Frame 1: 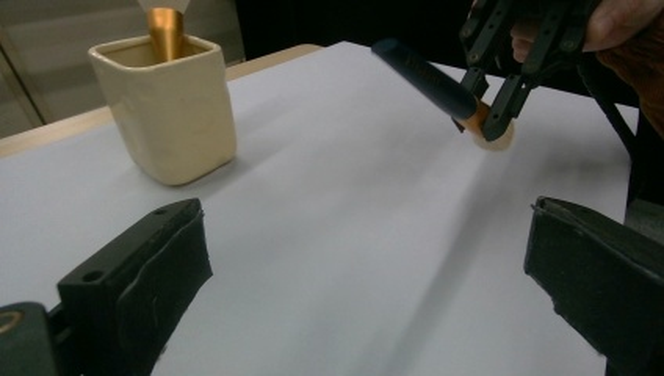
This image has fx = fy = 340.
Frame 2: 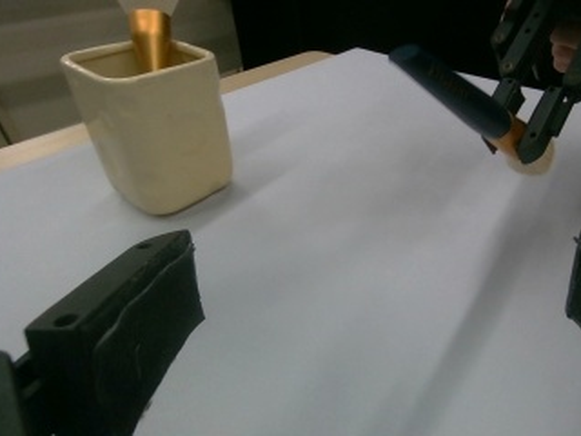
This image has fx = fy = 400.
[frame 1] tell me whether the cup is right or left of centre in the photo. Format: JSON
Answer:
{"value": "left"}
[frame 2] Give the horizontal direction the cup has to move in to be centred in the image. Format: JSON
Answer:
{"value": "right"}
